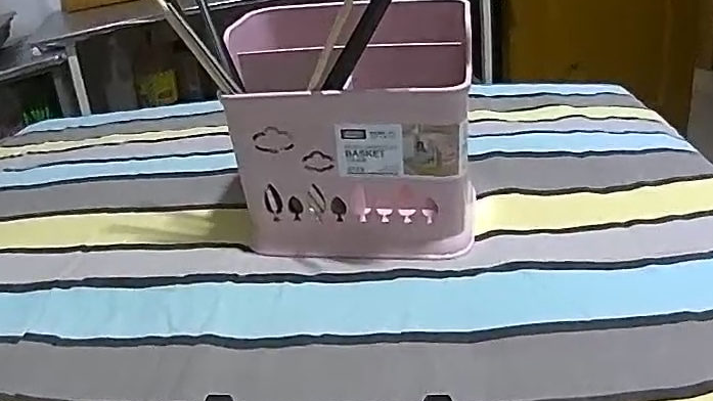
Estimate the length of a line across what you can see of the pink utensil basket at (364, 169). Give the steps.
Actual size ≈ 13.9 cm
Edge pixels: (230, 130), (467, 127)
Size in the image = √((467 - 230)² + (130 - 127)²) = 237 px
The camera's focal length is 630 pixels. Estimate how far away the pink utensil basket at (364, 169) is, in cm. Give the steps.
Distance = focal length × actual size / size in the image = 630 × 13.9 / 237 = 36.9 cm
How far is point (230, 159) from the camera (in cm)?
53.9
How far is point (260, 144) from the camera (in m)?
0.372
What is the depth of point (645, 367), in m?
0.272
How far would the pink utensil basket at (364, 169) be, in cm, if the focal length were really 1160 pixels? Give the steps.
Distance = focal length × actual size / size in the image = 1160 × 13.9 / 237 = 68.0 cm
